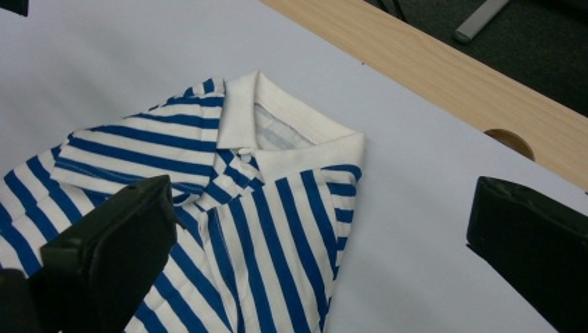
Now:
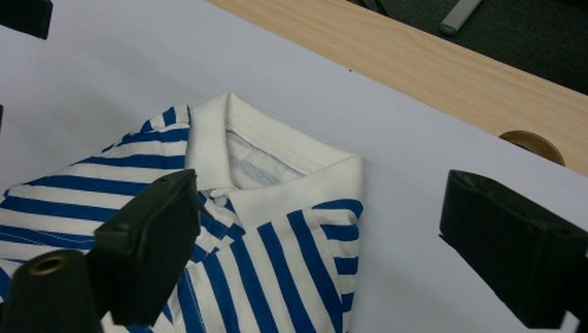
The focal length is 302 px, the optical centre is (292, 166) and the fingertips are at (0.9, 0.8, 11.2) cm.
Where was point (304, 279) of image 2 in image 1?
[309, 222]
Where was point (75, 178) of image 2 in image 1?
[128, 128]
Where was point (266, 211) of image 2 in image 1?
[283, 168]
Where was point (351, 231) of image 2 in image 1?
[350, 189]
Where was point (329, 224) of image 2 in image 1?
[333, 182]
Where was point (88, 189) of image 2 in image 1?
[138, 138]
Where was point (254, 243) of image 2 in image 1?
[271, 192]
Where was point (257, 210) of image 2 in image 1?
[276, 167]
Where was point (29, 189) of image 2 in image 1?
[90, 134]
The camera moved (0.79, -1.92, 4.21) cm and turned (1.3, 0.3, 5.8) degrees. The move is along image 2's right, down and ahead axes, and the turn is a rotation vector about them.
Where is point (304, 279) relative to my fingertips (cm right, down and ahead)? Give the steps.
Match in image 1: (309, 222)
Lens distortion: small
With the camera's turn undone = (309, 222) rotated by (-1.3, -0.3, -5.8) degrees = (313, 227)
Disparity in y = 227 - 279 = -52 px
Pixels from centre = 227 - 166 = 61 px
Depth = (focal length * move down - pixels from centre * move ahead) / disparity = (302 * (-1.92) - 61 * 4.21) / (-52) = (-579.84 - 256.81) / (-52) = -836.65 / (-52) = 16.1 cm
Right of the camera = (x - centre x) * depth / focal length = (304 - 292) * 16.1 / 302 = 0.6 cm
Down from the camera = (y - centre y) * depth / focal length = (279 - 166) * 16.1 / 302 = 6.0 cm
From the fingertips = (right, down, depth) - fingertips = (0.6, 6.0, 16.1) - (0.9, 0.8, 11.2) = (-0.3, 5.2, 4.9) cm
Between the fingers? no
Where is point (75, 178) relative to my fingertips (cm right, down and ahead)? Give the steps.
Match in image 1: (128, 128)
Lens distortion: small
With the camera's turn undone = (128, 128) rotated by (-1.3, -0.3, -5.8) degrees = (124, 152)
Disparity in x = 124 - 75 = 49 px
Pixels from centre = 124 - 292 = -168 px
Depth = (focal length * move right - pixels from centre * move ahead) / disparity = (302 * 0.79 - (-168) * 4.21) / 49 = (238.58 - (-707.28)) / 49 = 945.86 / 49 = 19.3 cm
Right of the camera = (x - centre x) * depth / focal length = (75 - 292) * 19.3 / 302 = -13.9 cm
Down from the camera = (y - centre y) * depth / focal length = (178 - 166) * 19.3 / 302 = 0.8 cm
From the fingertips = (right, down, depth) - fingertips = (-13.9, 0.8, 19.3) - (0.9, 0.8, 11.2) = (-14.8, 0.0, 8.1) cm
Between the fingers? no
